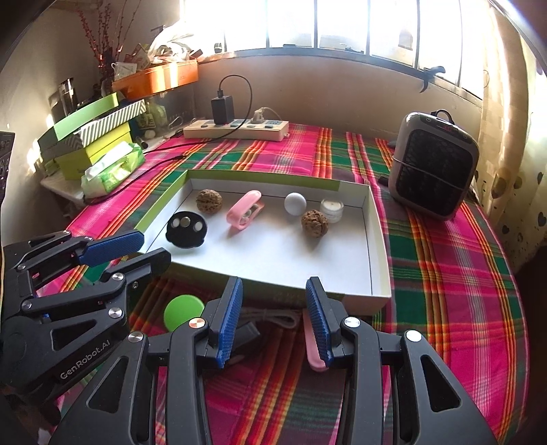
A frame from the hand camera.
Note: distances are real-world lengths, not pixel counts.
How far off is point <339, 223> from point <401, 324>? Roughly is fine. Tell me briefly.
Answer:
distance from point <401, 324> to point <339, 223> is roughly 13 centimeters
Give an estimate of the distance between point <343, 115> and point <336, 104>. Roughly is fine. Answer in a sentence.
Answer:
Taking depth into account, point <343, 115> and point <336, 104> are 4 centimeters apart.
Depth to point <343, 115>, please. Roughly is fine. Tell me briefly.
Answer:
Point <343, 115> has a depth from the camera of 50 centimeters.
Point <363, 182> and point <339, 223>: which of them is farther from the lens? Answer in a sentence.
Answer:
Of point <363, 182> and point <339, 223>, the camera is farther from point <363, 182>.
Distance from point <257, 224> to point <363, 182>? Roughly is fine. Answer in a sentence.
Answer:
A straight line from point <363, 182> to point <257, 224> would be 18 centimeters long.
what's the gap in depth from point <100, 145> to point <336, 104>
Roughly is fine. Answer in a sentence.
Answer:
Point <336, 104> sits deeper in the scene than point <100, 145>, by 15 centimeters.
